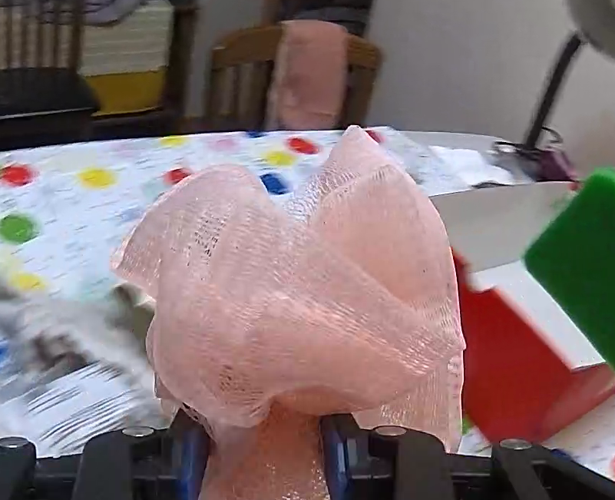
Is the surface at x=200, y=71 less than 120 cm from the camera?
No

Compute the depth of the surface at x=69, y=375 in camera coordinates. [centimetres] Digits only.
35

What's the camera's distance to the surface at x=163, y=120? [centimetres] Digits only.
219

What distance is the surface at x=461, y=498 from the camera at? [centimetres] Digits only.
9

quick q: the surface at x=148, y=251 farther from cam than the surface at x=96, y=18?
No

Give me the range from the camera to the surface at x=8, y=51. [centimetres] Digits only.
163

